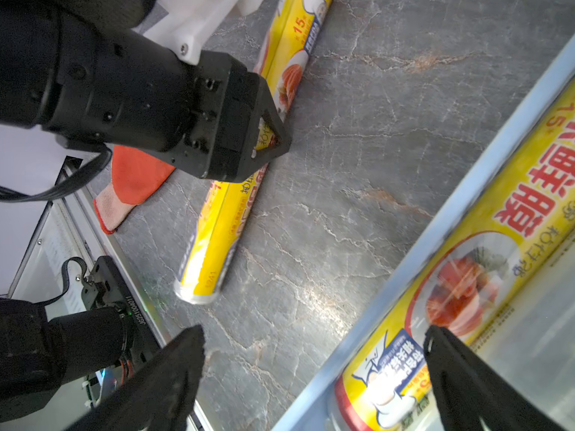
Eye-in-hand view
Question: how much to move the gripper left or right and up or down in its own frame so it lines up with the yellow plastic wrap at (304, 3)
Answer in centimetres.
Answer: left by 0.8 centimetres; up by 13.2 centimetres

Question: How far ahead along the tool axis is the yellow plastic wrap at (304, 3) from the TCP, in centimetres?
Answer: approx. 18.7 centimetres

